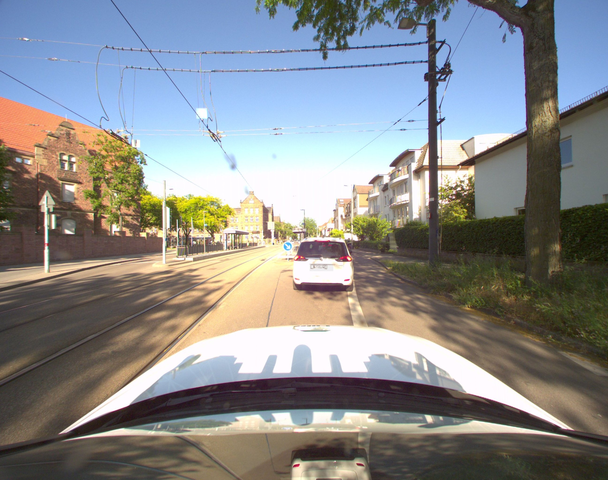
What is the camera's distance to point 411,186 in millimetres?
24981

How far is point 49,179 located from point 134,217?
1057cm

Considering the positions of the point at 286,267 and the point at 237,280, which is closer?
the point at 237,280

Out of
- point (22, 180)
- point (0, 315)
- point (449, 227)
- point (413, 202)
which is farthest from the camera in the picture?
point (22, 180)

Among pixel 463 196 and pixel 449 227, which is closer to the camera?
pixel 449 227

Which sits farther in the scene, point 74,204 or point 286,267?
point 74,204

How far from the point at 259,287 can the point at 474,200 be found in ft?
61.0

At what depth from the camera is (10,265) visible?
14.4 meters

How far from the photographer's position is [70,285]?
8.41 metres

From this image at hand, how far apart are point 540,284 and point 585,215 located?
4.00 m

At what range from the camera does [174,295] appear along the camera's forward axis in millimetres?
6654

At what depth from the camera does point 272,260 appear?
17.1 metres

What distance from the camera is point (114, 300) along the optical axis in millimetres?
6250

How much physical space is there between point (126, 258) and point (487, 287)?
89.8 feet

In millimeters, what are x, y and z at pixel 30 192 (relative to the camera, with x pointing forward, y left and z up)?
(28110, 34366, 5616)

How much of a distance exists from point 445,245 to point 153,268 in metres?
16.9

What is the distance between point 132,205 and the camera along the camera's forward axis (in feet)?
106

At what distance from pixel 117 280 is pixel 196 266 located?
535 centimetres

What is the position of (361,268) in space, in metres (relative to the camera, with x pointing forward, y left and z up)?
(12.11, -2.85, -1.60)

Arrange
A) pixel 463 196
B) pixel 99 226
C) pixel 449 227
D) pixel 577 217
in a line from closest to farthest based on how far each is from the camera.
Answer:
1. pixel 577 217
2. pixel 449 227
3. pixel 463 196
4. pixel 99 226

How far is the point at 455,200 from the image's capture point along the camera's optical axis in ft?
58.1

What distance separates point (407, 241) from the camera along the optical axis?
56.1 feet

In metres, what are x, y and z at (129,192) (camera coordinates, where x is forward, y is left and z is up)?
(30.34, 23.88, 6.07)
